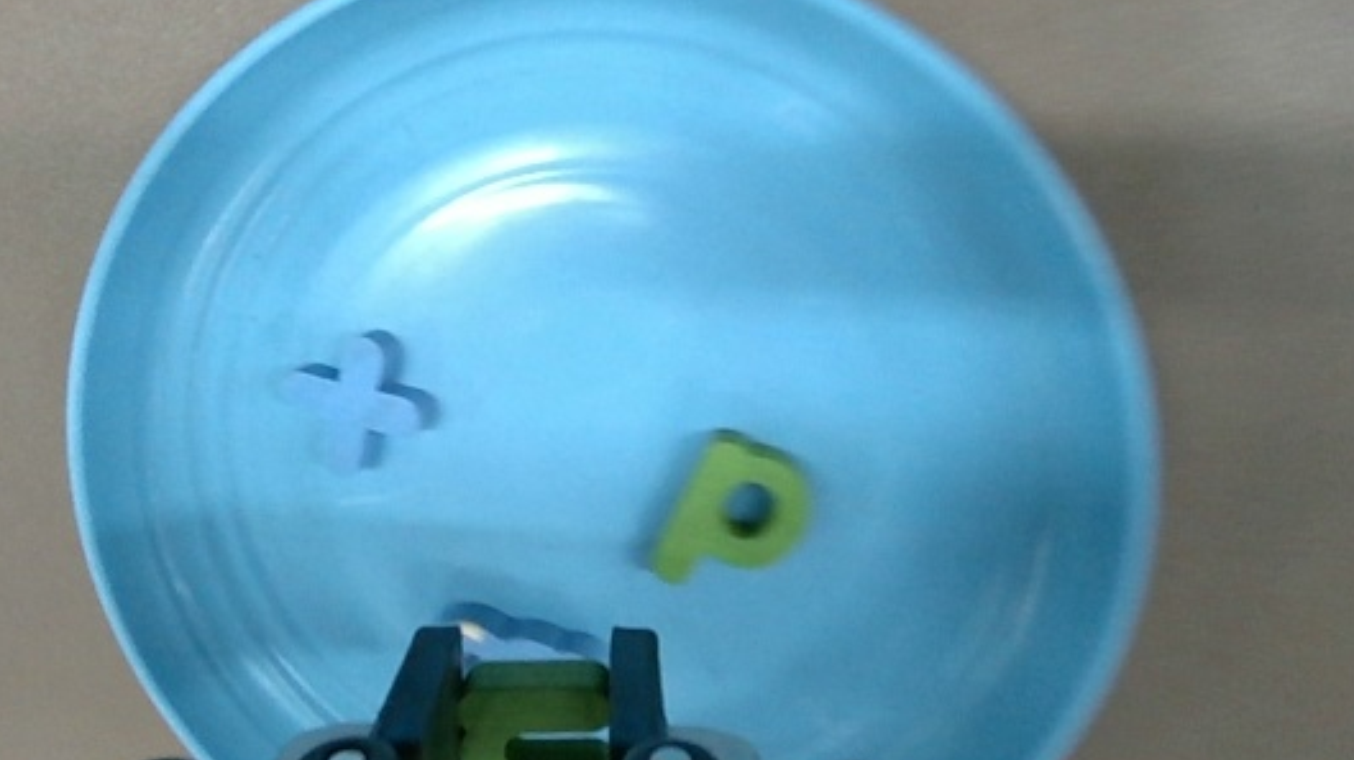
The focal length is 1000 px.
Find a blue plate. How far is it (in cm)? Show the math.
Location: (613, 108)
Opposite edges: (75, 338), (1153, 404)
Size in pixels = sqrt((1153 - 75)^2 + (404 - 338)^2) = 1080 px
Physical size ≈ 19.3 cm
Distance = focal length * physical size / size in pixels = 1000 * 19.3 / 1080 = 17.9 cm
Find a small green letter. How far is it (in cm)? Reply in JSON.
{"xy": [536, 735], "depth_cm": 15.2}
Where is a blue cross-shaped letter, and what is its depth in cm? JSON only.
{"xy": [364, 405], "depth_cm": 20.3}
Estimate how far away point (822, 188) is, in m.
0.183
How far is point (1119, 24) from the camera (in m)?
0.176
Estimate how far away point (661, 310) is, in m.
0.195
